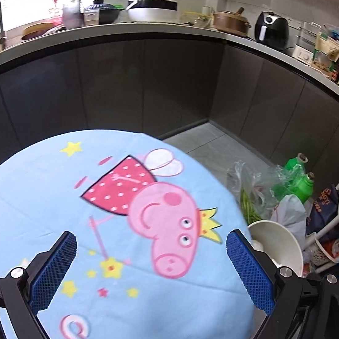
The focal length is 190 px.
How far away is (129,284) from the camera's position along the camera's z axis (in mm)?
199

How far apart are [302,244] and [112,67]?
4.014 feet

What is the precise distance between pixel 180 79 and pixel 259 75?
1.766 feet

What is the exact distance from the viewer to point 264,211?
0.892 meters

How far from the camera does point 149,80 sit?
92.1cm

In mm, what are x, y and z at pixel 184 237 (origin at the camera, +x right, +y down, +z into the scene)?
(23, 96, 257)

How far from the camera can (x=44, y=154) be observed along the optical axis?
34.0 cm

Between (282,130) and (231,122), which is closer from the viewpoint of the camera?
(282,130)

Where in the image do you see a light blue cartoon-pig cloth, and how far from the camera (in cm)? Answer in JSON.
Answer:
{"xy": [41, 197], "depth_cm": 26.9}

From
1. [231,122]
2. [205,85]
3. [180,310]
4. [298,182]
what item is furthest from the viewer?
[231,122]

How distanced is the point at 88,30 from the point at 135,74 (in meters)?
0.337

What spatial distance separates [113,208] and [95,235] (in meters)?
0.052

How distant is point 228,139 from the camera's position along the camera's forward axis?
4.749ft

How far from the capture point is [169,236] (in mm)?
255

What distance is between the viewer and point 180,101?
119.5 cm

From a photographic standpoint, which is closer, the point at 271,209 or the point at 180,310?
the point at 180,310

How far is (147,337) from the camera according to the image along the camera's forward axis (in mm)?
152

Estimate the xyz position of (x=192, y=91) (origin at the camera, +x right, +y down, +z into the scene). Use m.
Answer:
(0.159, -0.534, 1.206)
